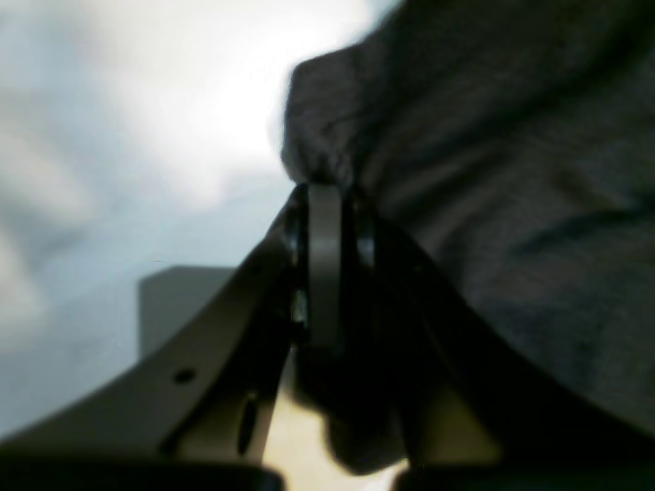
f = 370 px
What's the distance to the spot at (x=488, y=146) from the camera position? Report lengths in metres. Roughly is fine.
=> 0.13m
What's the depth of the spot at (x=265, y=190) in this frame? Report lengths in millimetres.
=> 130mm
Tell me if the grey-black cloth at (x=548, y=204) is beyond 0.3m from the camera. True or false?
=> false
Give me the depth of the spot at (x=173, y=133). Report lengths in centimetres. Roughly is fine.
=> 12cm
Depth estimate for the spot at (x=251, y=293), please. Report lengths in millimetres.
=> 76mm
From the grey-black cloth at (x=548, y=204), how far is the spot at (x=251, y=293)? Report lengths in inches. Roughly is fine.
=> 5in
